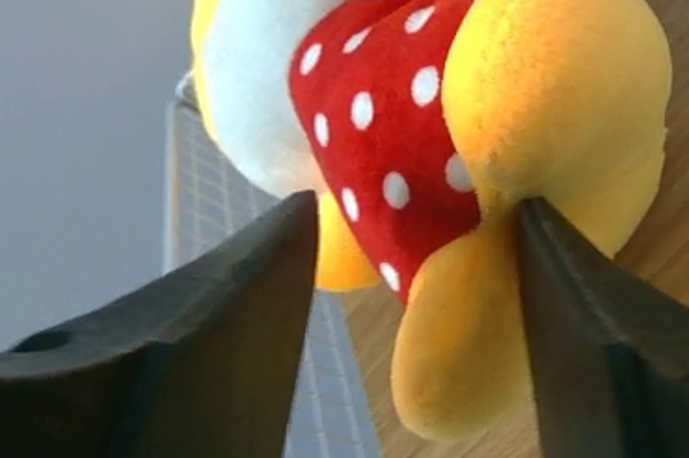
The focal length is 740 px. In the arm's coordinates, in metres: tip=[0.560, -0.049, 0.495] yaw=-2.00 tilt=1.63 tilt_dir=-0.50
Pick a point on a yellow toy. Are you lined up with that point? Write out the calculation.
Yellow toy: pixel (382, 77)
Where the gripper would land if lowered straight down: (415, 211)
Error right in the picture ≈ 0.008 m (as if seen from straight overhead; perspective puts the point's pixel left of the landing spot)
Error up in the picture ≈ 0.020 m
Picture right, in the arm's axes = (cos(yaw), sin(yaw)) = (cos(-2.00), sin(-2.00)) = (-0.416, -0.909)
Picture up, in the arm's axes = (-sin(yaw), cos(yaw)) = (0.909, -0.416)
Move = error right × picture right + error up × picture up = 0.008 × (-0.416, -0.909) + 0.020 × (0.909, -0.416) = (0.015, -0.016) m
New position = tip + move = (0.560, -0.049) + (0.015, -0.016) = (0.575, -0.065) m
Distance to move = √(0.015² + (-0.016)²) = 0.022 m
Lined up (within 0.02 m)? 0.022 ≥ 0.02, so no
